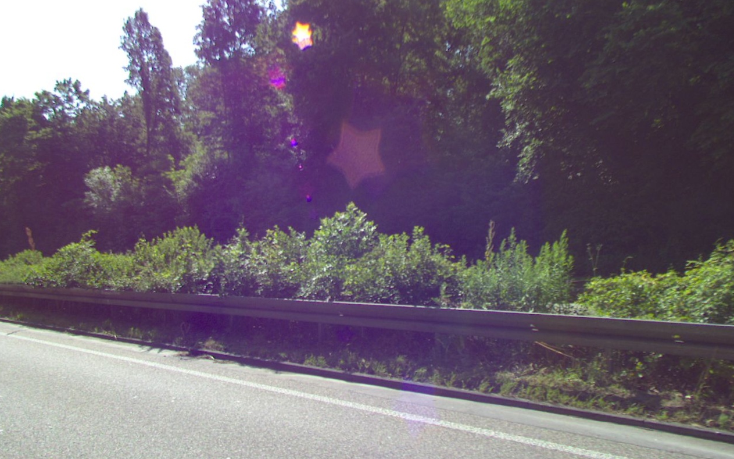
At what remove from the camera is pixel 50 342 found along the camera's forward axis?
32.8 ft

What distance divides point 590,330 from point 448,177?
857 inches

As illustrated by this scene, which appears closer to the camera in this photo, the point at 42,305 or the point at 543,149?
the point at 42,305

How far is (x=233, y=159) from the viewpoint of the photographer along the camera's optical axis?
124ft

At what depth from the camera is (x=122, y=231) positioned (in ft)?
141

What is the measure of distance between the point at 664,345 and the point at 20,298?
47.3 ft

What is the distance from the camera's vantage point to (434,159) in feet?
99.3

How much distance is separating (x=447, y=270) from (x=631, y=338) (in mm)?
2750

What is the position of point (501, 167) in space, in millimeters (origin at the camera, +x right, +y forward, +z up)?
(5669, 25423, 2533)

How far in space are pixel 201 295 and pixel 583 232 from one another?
1692 cm

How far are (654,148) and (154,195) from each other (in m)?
32.3

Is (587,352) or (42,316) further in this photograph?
(42,316)

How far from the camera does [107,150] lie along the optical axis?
56.9 meters

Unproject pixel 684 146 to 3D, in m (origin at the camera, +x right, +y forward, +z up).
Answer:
(9.68, 18.81, 2.46)

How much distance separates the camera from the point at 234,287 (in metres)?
9.24

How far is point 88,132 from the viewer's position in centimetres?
5653

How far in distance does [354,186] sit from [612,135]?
13.1 meters

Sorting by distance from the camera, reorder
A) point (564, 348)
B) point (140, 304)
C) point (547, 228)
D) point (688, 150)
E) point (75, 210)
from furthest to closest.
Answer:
point (75, 210) > point (547, 228) > point (688, 150) > point (140, 304) > point (564, 348)

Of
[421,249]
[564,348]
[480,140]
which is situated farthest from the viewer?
[480,140]

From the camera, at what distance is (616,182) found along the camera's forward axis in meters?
23.6

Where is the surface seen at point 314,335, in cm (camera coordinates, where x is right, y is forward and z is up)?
(-81, 887, -160)

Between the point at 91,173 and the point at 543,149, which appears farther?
the point at 91,173

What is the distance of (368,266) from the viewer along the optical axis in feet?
29.5
